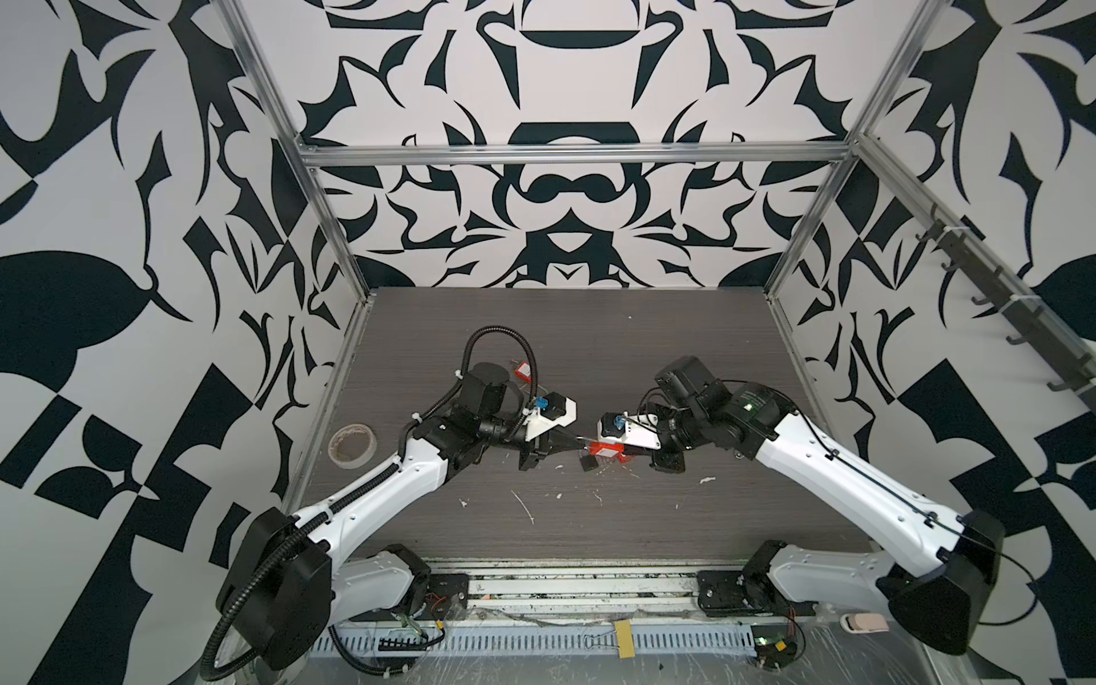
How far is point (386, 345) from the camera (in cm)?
120.2
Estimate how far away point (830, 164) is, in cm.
99.5
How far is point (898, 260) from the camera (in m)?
0.840
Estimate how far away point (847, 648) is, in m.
0.707
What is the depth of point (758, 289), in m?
1.285
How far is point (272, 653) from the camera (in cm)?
39.8
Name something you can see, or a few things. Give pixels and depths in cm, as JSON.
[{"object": "pink object on rail", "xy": [870, 621], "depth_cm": 70.5}, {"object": "aluminium base rail", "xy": [455, 613], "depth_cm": 73.1}, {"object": "yellow tape piece", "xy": [626, 647], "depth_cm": 69.8}, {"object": "aluminium cage frame", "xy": [850, 149], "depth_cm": 93.9}, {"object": "tape roll", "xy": [351, 447], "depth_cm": 93.2}]
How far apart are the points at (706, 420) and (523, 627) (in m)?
0.481
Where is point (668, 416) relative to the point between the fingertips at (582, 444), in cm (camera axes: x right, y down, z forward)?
12.5, -5.9, -6.7
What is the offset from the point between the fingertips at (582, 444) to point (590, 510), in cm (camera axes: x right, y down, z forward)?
2.6, 16.6, 14.0
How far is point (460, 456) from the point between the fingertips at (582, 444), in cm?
22.0
